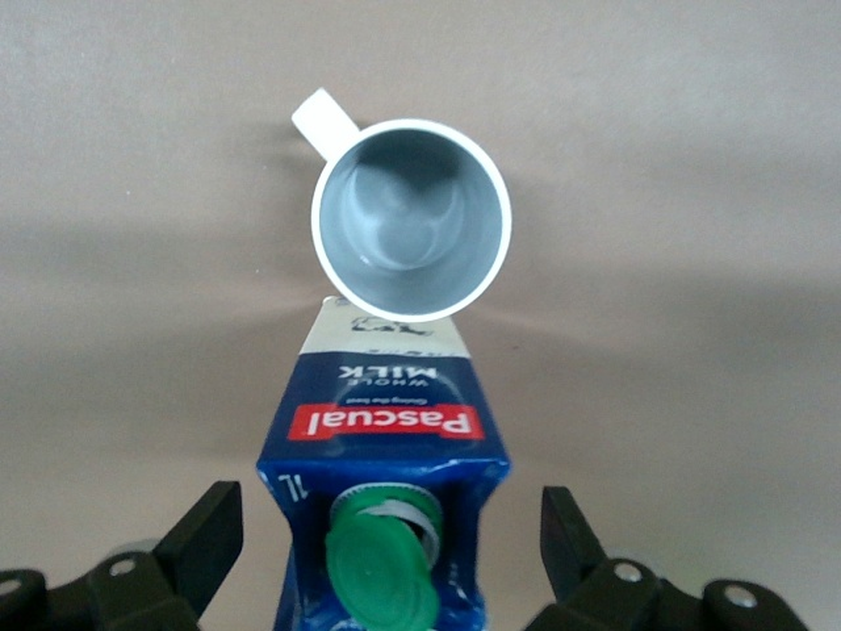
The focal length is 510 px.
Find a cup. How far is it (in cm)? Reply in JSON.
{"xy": [410, 197], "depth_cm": 29.2}
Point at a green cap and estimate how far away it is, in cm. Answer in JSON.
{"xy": [377, 559], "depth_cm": 12.7}
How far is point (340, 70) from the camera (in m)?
0.275
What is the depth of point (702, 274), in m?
0.322
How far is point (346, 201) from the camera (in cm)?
28.2
